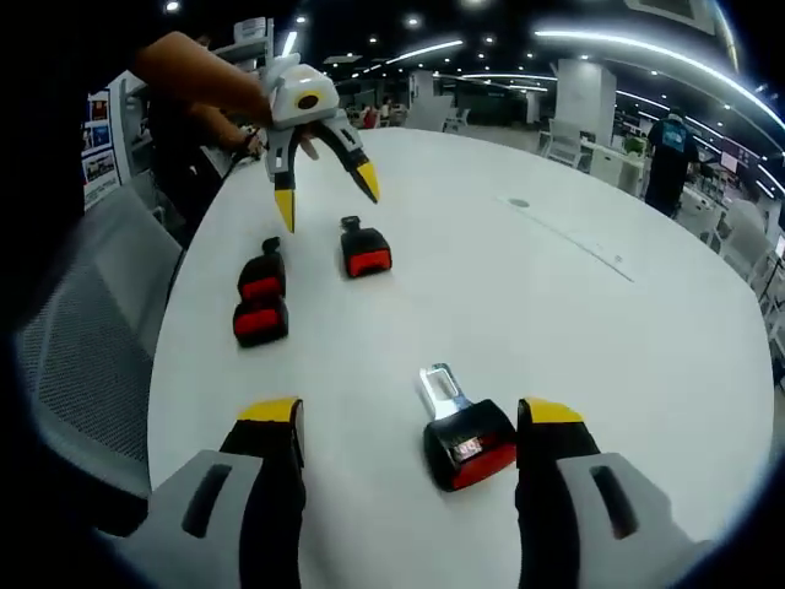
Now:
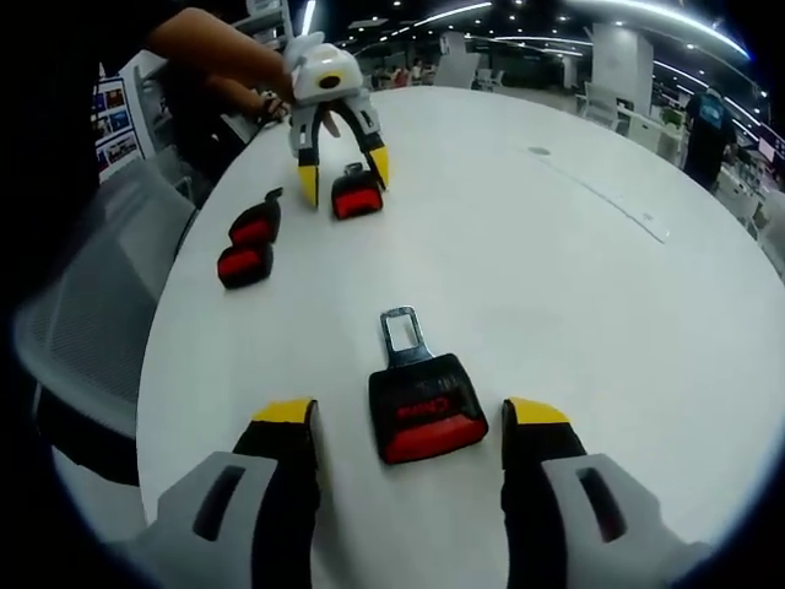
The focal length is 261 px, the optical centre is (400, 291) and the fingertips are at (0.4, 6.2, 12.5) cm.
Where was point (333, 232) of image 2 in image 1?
[345, 290]
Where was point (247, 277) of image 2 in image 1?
[265, 336]
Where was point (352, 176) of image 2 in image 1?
[356, 232]
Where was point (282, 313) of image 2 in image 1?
[310, 372]
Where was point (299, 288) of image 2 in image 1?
[323, 348]
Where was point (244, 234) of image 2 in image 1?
[255, 290]
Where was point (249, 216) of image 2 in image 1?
[255, 269]
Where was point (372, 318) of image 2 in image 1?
[403, 374]
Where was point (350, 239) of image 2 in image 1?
[363, 298]
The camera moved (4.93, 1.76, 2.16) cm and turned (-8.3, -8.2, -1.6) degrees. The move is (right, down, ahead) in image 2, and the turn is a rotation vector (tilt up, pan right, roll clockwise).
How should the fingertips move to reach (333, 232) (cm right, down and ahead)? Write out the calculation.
Same point in image 1: (345, 290)
Lens distortion: small
Corrected for the turn = (345, 290) rotated by (8.3, 8.2, 1.6) degrees = (383, 251)
Shift in x = 383 - 333 = 50 px
Pixels from centre = 383 - 400 = -17 px
Depth = (focal length * move right - pixels from centre * move ahead) / shift = (261 * 4.93 - (-17) * 2.16) / 50 = (1286.73 - (-36.72)) / 50 = 1323.45 / 50 = 26.5 cm
Right of the camera ~ -7.2 cm
Down from the camera ~ -6.3 cm
Offset = (right, down, depth) - fingertips = (-7.2, -6.3, 26.5) - (0.4, 6.2, 12.5) = (-7.6, -12.5, 14.0) cm
Would the fingertips close on that exact spot? no
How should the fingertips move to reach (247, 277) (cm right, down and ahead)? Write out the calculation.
Same point in image 1: (265, 336)
Lens distortion: too large to triangulate
Depth by eye ~ 21.0 cm
Right of the camera ~ -14.2 cm
Down from the camera ~ -1.3 cm
Offset = (right, down, depth) - fingertips = (-14.2, -1.3, 21.0) - (0.4, 6.2, 12.5) = (-14.6, -7.5, 8.5) cm
Would the fingertips close on that exact spot? no
